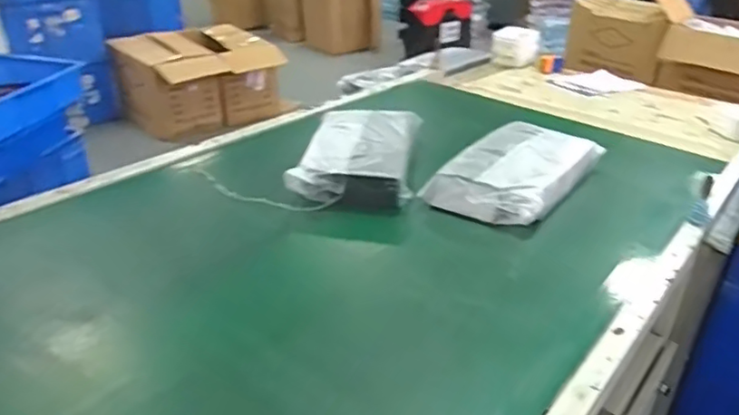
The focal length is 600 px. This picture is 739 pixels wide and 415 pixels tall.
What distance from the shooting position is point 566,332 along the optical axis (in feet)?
2.988

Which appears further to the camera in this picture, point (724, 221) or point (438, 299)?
point (724, 221)

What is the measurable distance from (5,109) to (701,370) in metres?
1.778

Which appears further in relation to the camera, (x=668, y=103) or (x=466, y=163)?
(x=668, y=103)

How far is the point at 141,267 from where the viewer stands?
1.041 m

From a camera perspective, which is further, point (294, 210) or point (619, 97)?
point (619, 97)

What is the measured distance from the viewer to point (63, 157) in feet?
5.336

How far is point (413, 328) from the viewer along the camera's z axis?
938 mm

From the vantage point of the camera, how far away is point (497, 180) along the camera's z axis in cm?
121.3

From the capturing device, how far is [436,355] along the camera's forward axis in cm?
88.7

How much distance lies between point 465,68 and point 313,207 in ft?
4.347

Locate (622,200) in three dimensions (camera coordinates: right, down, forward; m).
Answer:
(0.698, -0.019, 1.595)

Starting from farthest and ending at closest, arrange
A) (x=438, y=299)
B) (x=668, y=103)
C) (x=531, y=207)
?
(x=668, y=103) → (x=531, y=207) → (x=438, y=299)

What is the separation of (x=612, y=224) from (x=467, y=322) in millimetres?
747

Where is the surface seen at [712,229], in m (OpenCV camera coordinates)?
(0.736, 0.047, 1.223)

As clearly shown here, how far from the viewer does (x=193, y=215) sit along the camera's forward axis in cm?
117.4

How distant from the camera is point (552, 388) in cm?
81.7

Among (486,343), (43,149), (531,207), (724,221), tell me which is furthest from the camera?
(43,149)

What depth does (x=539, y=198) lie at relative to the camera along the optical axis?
3.808 feet

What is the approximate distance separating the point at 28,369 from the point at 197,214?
0.414 meters

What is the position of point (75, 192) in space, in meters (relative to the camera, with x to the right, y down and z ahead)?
(-0.585, -0.029, 1.272)

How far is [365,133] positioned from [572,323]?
0.650 metres

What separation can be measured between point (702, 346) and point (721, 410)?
163 mm
